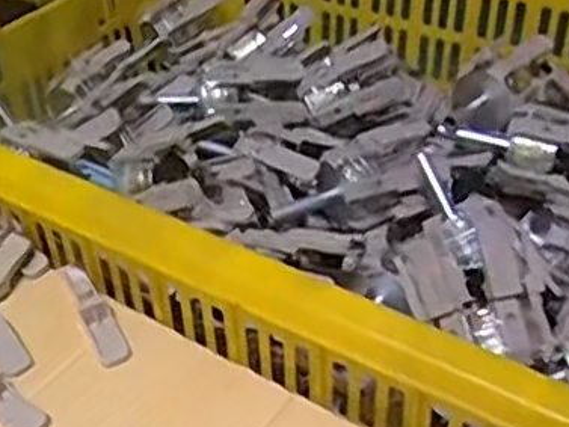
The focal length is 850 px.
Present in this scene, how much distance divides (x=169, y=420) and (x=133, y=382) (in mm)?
41

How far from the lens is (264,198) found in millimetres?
797

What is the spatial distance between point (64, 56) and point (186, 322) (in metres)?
0.520

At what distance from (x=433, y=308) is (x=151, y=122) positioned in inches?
15.65

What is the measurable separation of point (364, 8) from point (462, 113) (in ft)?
0.855

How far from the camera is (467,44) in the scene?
0.992 metres

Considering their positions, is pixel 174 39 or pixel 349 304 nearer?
pixel 349 304

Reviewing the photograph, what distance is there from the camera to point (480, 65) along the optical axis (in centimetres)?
84.8

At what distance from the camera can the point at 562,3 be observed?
0.908 meters

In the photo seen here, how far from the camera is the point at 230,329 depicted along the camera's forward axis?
56.8 centimetres

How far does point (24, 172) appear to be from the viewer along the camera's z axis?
0.549 meters

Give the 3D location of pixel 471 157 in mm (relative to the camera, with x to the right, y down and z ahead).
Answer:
(178, -53, 815)

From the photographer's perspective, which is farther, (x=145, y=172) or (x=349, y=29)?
(x=349, y=29)

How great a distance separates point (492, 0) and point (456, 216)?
35.2cm

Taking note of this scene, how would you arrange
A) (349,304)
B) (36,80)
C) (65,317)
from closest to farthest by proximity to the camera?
(349,304)
(65,317)
(36,80)

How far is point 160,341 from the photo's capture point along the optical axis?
584mm

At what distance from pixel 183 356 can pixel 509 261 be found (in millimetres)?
230

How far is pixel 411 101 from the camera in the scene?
97.7cm

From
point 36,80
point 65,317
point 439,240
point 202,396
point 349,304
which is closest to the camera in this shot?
point 349,304

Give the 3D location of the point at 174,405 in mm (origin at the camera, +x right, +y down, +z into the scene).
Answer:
(-71, 124, 544)

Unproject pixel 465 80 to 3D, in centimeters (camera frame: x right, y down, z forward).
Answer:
(17.7, -13.0, 84.0)

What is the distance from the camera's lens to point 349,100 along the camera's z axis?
85.2 centimetres

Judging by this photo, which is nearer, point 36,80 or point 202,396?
point 202,396
